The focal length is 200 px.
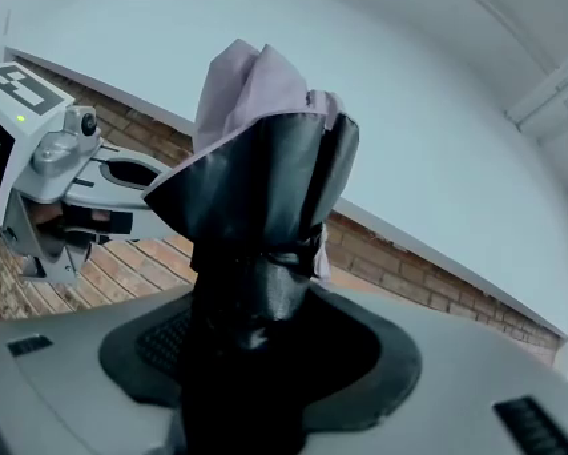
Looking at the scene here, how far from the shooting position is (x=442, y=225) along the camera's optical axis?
0.567 m

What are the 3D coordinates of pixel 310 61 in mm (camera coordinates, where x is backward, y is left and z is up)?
(-584, -117, 601)

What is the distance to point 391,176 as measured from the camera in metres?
0.555

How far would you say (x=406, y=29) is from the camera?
846 millimetres

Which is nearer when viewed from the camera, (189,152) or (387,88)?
(189,152)

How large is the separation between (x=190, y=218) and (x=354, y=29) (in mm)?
1236

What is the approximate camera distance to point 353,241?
64.0 centimetres

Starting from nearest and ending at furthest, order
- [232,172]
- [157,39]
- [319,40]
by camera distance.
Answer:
1. [232,172]
2. [157,39]
3. [319,40]

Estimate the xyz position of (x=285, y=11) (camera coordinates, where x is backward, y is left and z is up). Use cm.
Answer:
(-63.2, -4.2, 103.7)

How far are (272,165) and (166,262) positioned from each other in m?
0.548

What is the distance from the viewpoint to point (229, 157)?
0.251ft

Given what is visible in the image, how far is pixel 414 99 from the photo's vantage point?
2.191 ft

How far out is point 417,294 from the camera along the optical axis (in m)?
0.660

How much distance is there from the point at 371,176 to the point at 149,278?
68.1 centimetres

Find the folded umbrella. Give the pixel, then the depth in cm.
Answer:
(264,173), 8.1 cm

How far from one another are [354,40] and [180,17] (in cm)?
83.5

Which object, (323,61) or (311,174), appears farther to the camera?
(323,61)

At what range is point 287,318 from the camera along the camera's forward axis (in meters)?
0.093
